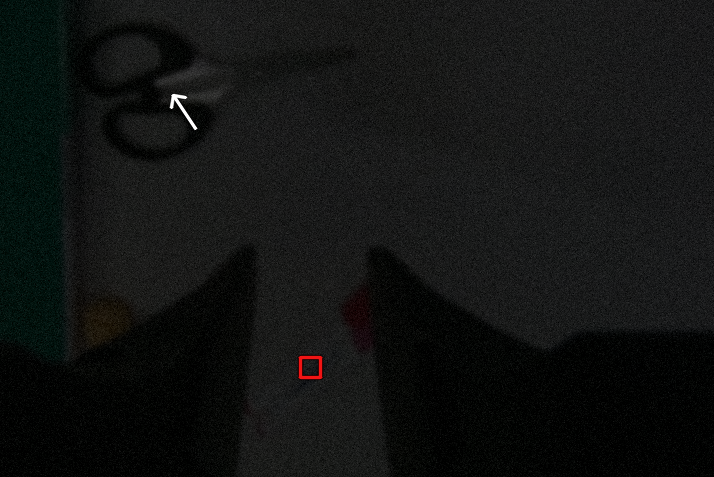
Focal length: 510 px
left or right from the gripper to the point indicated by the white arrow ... left
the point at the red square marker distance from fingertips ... 134 millimetres
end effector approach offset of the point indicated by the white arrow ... 88 millimetres
